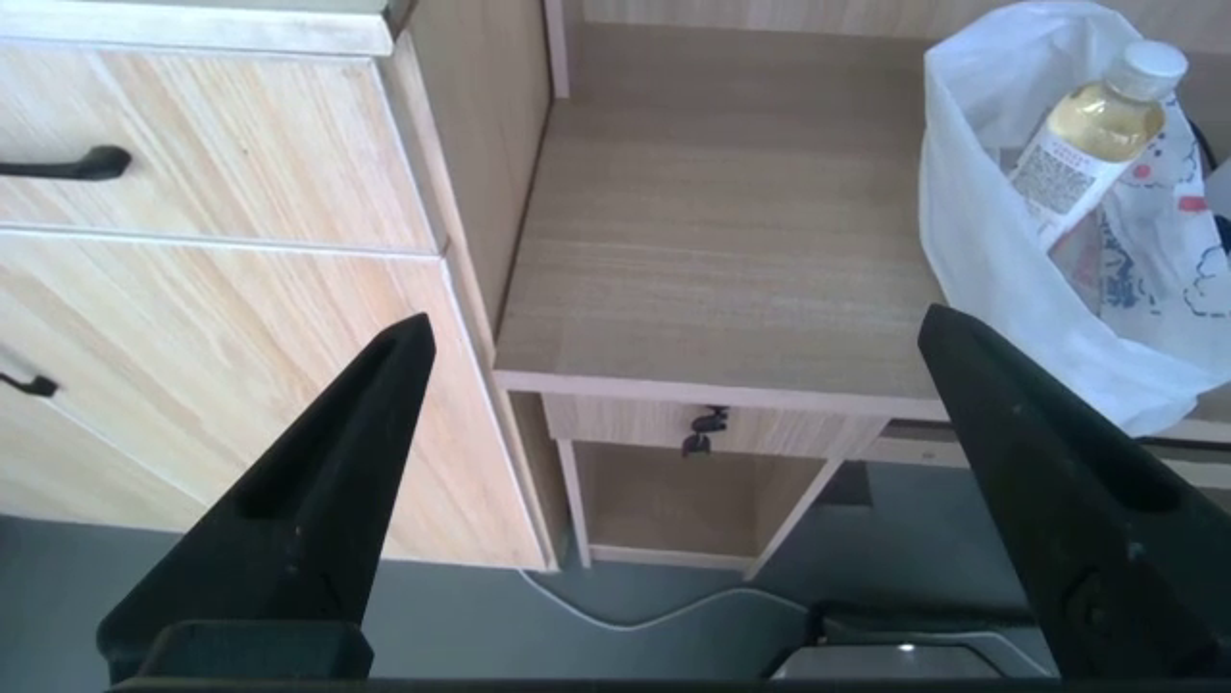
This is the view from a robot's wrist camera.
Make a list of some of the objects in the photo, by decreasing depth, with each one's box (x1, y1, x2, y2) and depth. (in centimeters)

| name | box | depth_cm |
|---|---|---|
| light wooden cabinet | [496, 0, 1231, 574] | 49.0 |
| white plastic bag | [919, 2, 1231, 435] | 43.1 |
| bottle with white cap | [1010, 40, 1189, 250] | 40.2 |
| light wooden cabinet | [0, 0, 567, 570] | 35.0 |

